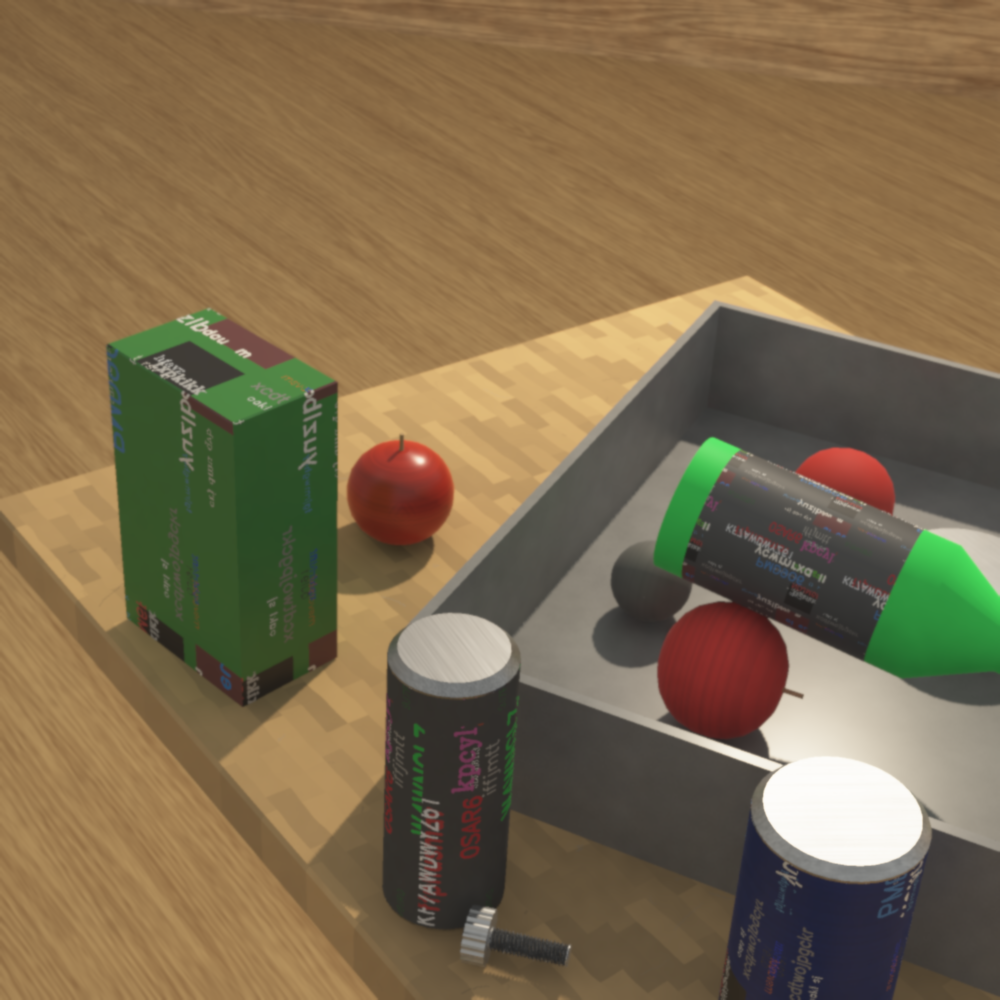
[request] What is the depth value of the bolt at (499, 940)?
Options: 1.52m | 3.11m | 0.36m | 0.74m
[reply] 0.74m
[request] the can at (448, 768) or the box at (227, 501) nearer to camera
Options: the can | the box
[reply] the can
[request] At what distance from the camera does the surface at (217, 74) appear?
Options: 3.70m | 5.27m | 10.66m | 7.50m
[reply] 3.70m
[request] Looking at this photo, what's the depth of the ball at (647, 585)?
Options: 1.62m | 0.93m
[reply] 0.93m
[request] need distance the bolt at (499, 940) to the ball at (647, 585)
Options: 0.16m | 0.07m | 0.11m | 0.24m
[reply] 0.24m
